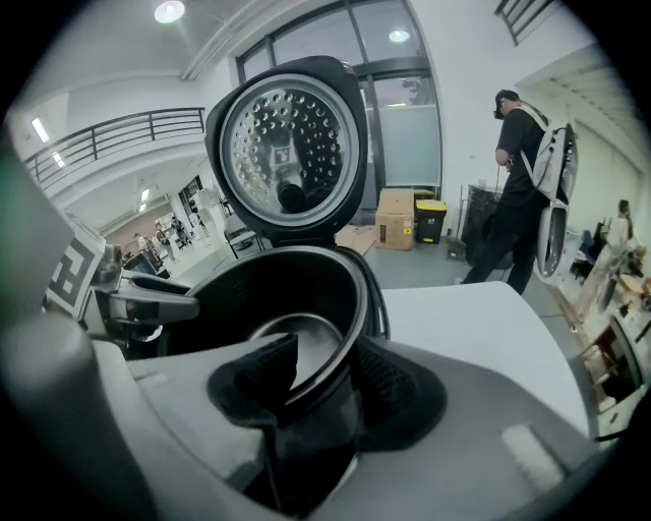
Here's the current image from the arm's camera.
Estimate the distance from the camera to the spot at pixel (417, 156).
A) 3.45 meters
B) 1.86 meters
B

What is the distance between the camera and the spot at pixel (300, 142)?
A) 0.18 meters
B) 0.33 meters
A

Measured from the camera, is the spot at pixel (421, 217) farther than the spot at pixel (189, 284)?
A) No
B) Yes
A

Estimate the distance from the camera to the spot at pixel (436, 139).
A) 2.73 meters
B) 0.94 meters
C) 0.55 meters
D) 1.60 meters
D

